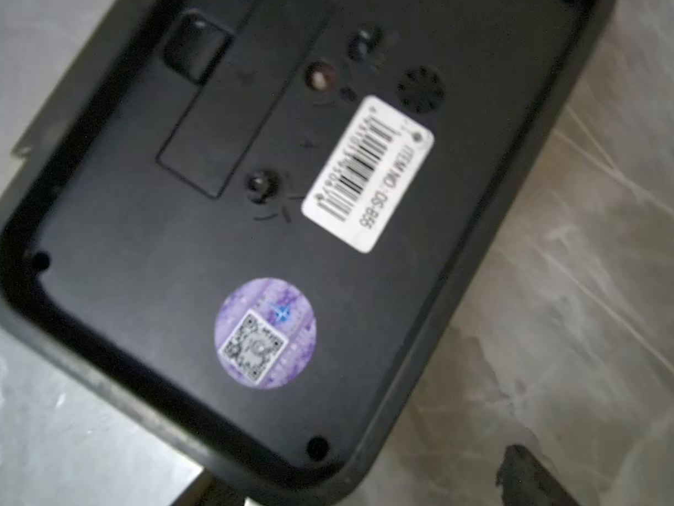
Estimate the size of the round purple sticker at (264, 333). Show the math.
Physical size ≈ 2.4 cm
Opposite edges: (214, 333), (316, 333)
Size in the image = 316 - 214 = 102 px
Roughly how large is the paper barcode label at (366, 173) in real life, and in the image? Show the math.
Physical size ≈ 3.4 cm
Opposite edges: (332, 233), (403, 113)
Size in the image = √((403 - 332)² + (233 - 113)²) = 139 px
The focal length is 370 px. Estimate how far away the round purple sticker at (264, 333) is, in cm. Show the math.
Distance = focal length · physical size / size in the image = 370 · 2.4 / 102 = 8.7 cm
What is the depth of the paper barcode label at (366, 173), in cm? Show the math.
Distance = focal length · physical size / size in the image = 370 · 3.4 / 139 = 9.1 cm
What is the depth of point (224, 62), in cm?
9.7
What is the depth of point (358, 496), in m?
0.117
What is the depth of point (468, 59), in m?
0.096
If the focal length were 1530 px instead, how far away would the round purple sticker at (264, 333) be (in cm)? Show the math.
Distance = focal length · physical size / size in the image = 1530 · 2.4 / 102 = 36.0 cm
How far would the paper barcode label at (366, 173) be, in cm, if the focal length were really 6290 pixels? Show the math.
Distance = focal length · physical size / size in the image = 6290 · 3.4 / 139 = 153.9 cm
